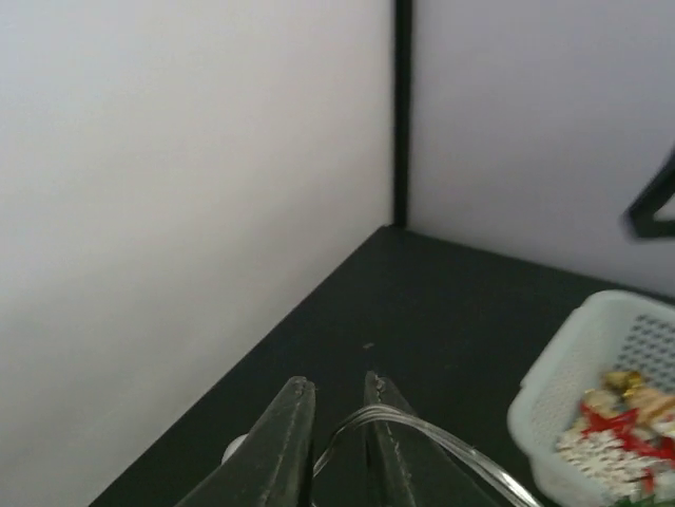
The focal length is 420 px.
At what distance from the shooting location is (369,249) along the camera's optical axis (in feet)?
2.602

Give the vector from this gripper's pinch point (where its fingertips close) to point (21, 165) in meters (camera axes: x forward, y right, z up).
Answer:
(0.210, -0.238, 0.101)

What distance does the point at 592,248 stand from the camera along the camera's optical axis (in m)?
0.719

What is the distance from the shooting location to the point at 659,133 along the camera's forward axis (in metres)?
0.591

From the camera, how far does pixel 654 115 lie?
0.579m

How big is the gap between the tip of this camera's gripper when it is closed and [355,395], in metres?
0.451

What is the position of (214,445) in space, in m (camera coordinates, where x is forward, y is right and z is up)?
(0.479, -0.145, -0.220)

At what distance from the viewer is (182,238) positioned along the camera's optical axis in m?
0.448

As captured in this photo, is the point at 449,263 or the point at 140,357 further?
the point at 449,263

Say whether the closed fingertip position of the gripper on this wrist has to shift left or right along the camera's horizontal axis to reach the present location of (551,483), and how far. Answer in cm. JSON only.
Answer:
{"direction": "right", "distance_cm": 19.4}

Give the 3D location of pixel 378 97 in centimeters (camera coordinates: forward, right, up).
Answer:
(71.7, 6.7, 27.5)

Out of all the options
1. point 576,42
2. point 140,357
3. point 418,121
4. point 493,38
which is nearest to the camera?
point 140,357

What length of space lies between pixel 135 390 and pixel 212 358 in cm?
10.7

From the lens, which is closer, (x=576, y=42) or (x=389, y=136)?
(x=576, y=42)

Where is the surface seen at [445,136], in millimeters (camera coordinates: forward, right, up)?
(768, 197, 222)

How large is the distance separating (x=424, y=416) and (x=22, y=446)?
0.403 meters

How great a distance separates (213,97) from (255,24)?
0.099 metres

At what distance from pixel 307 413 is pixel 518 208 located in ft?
2.511

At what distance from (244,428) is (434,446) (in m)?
0.486

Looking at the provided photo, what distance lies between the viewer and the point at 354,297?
68.0cm

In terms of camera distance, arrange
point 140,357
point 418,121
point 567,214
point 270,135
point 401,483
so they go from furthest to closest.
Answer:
point 418,121 → point 567,214 → point 270,135 → point 140,357 → point 401,483

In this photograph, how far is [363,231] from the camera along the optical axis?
805 mm

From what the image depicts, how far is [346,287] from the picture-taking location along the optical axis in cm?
70.3

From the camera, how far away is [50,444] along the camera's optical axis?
0.382 metres

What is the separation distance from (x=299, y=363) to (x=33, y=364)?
30.9 cm

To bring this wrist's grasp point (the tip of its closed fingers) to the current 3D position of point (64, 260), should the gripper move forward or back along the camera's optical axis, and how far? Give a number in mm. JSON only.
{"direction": "forward", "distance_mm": 255}
